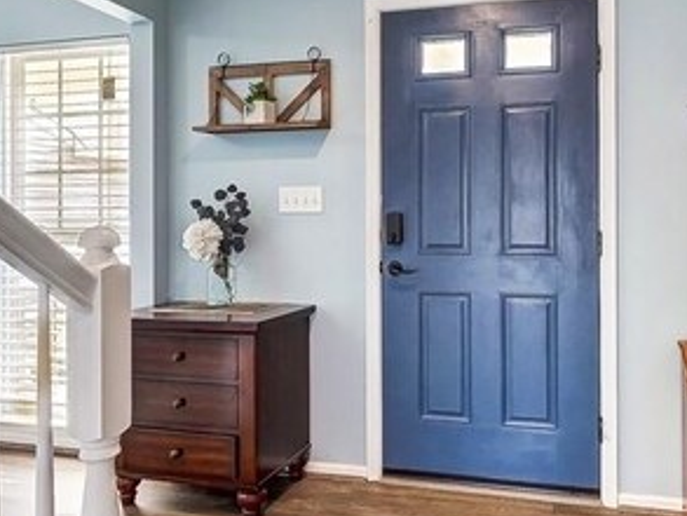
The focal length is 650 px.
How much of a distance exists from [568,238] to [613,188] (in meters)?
0.27

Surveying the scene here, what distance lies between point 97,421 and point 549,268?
1.89 metres

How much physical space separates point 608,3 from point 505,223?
98cm

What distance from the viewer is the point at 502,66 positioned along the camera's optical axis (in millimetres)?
2602

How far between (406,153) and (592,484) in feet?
5.15

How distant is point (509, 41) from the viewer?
2597mm

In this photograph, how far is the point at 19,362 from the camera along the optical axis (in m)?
3.61

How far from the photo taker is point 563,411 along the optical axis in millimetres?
2593

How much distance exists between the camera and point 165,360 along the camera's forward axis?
2.68 metres

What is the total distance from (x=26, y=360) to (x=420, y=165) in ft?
7.50

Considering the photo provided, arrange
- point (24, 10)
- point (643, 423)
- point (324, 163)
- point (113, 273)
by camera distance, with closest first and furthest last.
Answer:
1. point (113, 273)
2. point (643, 423)
3. point (324, 163)
4. point (24, 10)

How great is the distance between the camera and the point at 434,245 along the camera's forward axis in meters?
2.76

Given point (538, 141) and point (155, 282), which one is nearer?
point (538, 141)

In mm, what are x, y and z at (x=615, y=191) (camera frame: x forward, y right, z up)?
(2447, 1090, 268)

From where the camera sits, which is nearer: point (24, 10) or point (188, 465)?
point (188, 465)

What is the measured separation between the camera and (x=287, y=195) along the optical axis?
303 centimetres

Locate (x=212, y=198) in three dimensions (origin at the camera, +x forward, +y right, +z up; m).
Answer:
(3.17, -0.59, 0.29)

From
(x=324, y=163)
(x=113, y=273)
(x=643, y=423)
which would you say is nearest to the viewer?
(x=113, y=273)

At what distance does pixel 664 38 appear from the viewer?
7.75 ft

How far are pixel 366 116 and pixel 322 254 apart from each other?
65cm

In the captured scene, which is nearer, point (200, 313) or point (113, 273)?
point (113, 273)

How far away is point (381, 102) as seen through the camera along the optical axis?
2.82 m

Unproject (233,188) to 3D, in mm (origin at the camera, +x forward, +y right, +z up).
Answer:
(3106, -487, 329)
